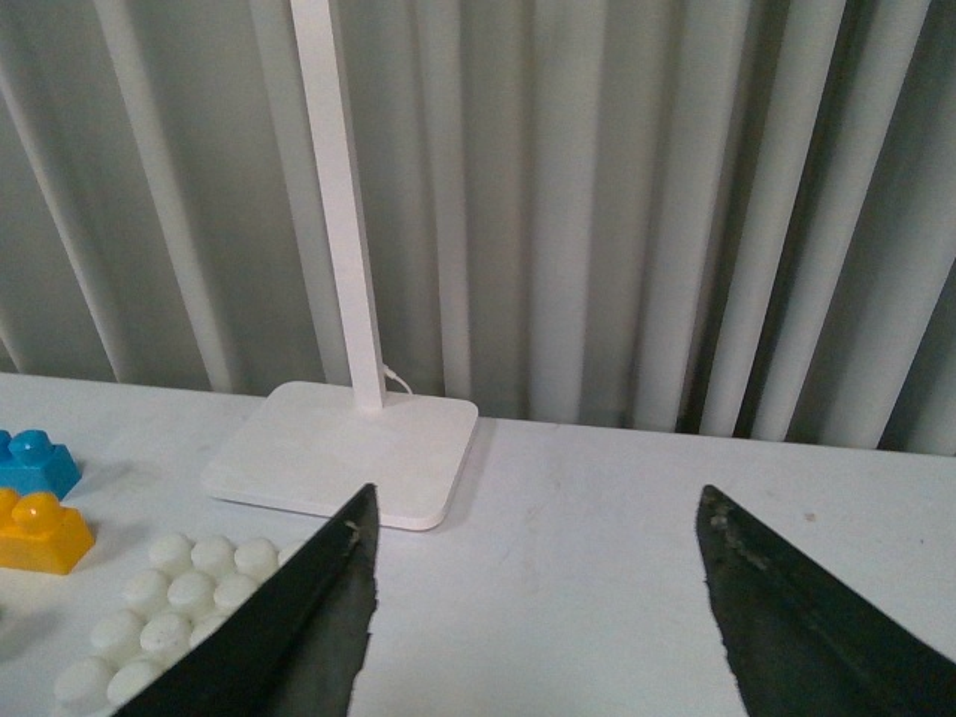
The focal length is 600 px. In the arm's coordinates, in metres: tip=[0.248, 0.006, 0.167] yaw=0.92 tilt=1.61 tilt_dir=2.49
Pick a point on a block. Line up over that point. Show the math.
Block: at (45, 537)
Where the gripper would land: below the image
Gap right in the image ≈ -0.309 m
Gap up in the image ≈ 0.220 m
Image right, in the arm's axes = (cos(yaw), sin(yaw)) = (cos(0.92), sin(0.92)) = (0.606, 0.796)
Image up, in the arm's axes = (-sin(yaw), cos(yaw)) = (-0.796, 0.606)
Move = gap right × image right + gap up × image up = -0.309 × (0.606, 0.796) + 0.220 × (-0.796, 0.606) = (-0.362, -0.113) m
Target = tip + move = (0.248, 0.006) + (-0.362, -0.113) = (-0.114, -0.107) m
Length of the move = √((-0.362)² + (-0.113)²) = 0.379 m
Lined up already (within 0.02 m)? 0.379 ≥ 0.02, so no
